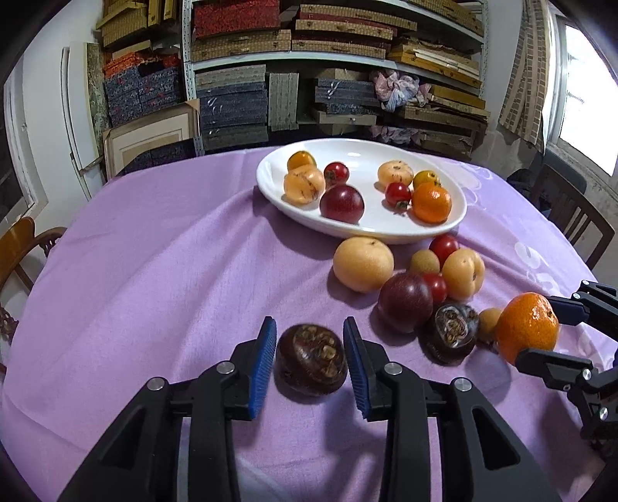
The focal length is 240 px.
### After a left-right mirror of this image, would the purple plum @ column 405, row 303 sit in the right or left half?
left

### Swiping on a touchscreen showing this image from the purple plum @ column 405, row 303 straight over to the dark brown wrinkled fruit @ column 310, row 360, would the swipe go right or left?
left

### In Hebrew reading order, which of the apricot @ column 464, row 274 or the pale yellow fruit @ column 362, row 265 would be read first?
the apricot

